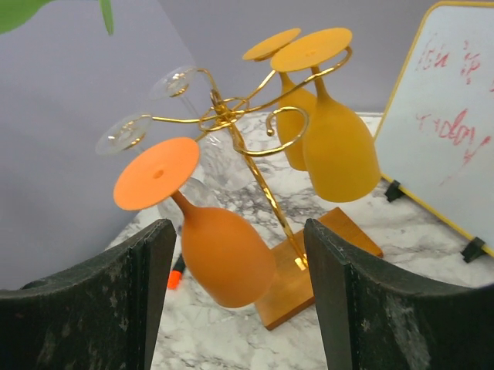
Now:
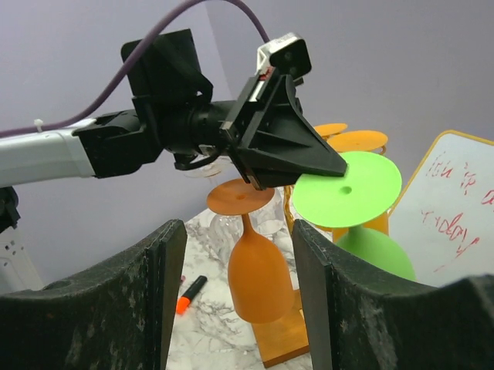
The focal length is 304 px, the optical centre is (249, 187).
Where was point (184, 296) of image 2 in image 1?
[174, 269]
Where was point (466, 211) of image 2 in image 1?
[471, 105]
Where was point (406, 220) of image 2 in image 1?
[399, 130]
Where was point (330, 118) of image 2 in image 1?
[292, 25]
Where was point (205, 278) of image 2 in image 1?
hidden
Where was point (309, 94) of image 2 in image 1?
[260, 0]
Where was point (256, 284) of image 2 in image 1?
[218, 271]
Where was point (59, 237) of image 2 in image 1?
[29, 239]
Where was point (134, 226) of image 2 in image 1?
[109, 204]
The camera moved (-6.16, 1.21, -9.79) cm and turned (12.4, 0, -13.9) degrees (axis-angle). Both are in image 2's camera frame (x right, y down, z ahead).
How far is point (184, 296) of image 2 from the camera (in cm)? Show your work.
Same point in image 1: (174, 269)
Lens distortion: small
With the camera's turn undone = (174, 269) rotated by (-12.4, 0, 13.9) degrees = (141, 321)
Disparity in x = 141 - 184 = -43 px
Pixels from centre = 141 - 249 = -108 px
Depth = (focal length * move right - pixels from centre * move ahead) / disparity = (304 * (-6.16) - (-108) * (-9.79)) / (-43) = (-1872.64 - 1057.32) / (-43) = -2929.96 / (-43) = 68.1 cm
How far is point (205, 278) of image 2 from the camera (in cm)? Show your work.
Same point in image 1: hidden, so can't triangulate
Depth by eye ~ 71.7 cm
